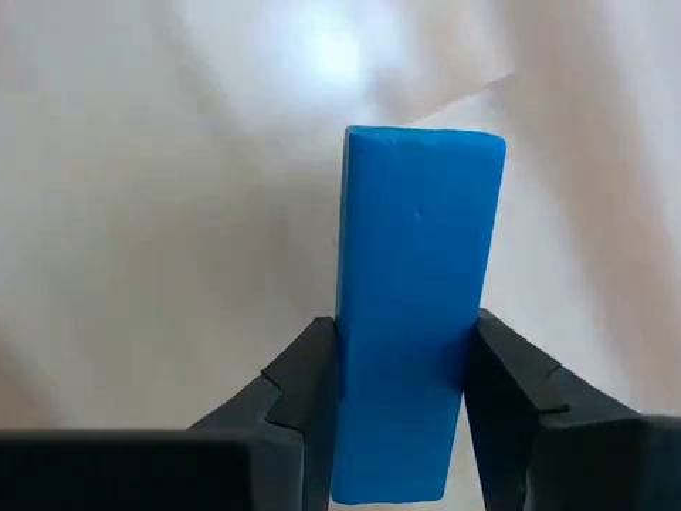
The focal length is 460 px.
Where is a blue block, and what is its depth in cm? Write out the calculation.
Pixel: (419, 304)
Opposite edges: (337, 311), (476, 322)
Size in the image = sqrt((476 - 337)^2 + (322 - 311)^2) = 139 px
Real size ≈ 2.8 cm
Distance from the camera = focal length * real size / size in the image = 460 * 2.8 / 139 = 9.3 cm
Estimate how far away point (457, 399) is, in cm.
9.0
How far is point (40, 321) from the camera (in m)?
0.140
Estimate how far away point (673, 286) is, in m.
0.176
